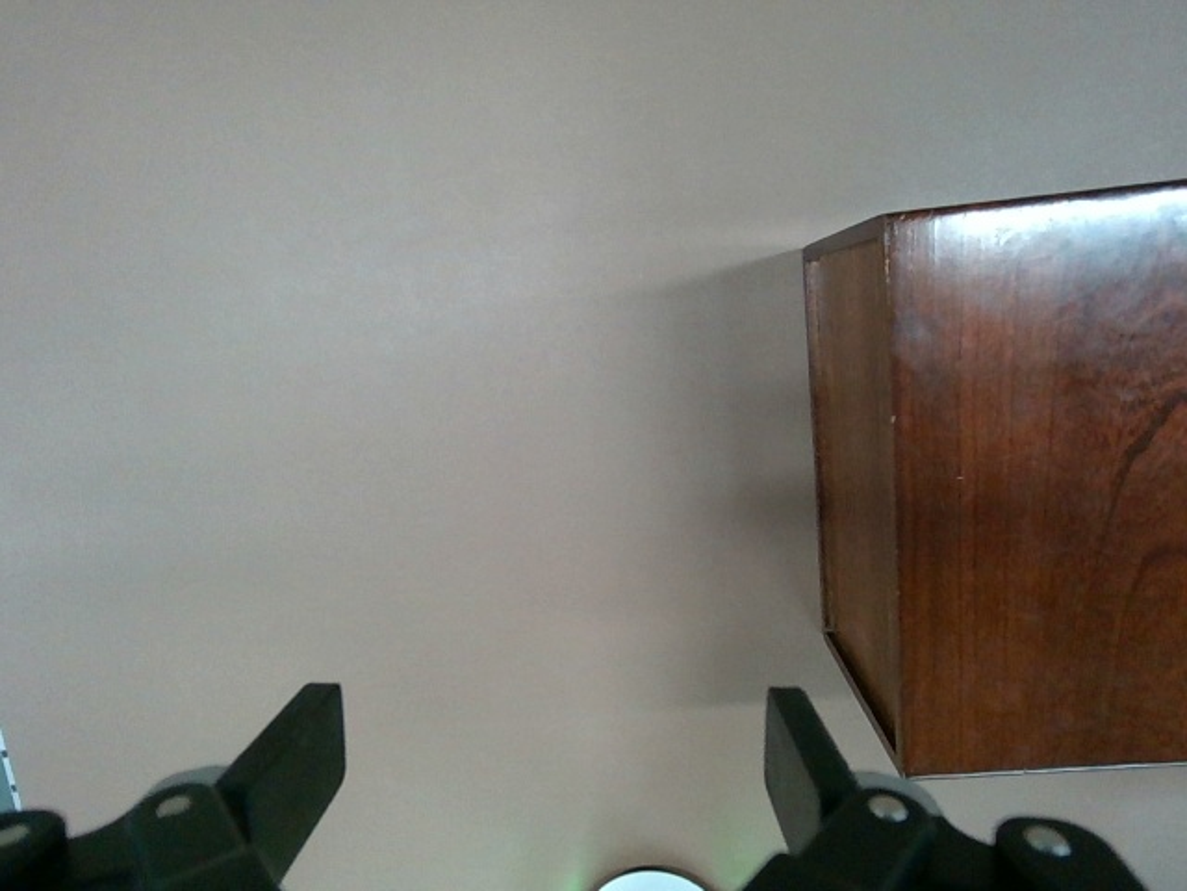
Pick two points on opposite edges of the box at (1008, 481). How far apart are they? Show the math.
Physical span ≈ 34.0 cm
Edges: (993, 204), (1025, 769)
Apparent span = √((1025 − 993)² + (769 − 204)²) = 566 px
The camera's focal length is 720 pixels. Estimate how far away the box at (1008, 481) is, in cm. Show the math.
Depth = focal length × physical span ÷ apparent span = 720 × 34.0 ÷ 566 = 43.3 cm
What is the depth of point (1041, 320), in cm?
39.4
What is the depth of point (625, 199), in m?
0.599
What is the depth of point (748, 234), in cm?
59.7
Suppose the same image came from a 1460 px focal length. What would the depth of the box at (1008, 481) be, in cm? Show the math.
Depth = focal length × physical span ÷ apparent span = 1460 × 34.0 ÷ 566 = 87.7 cm
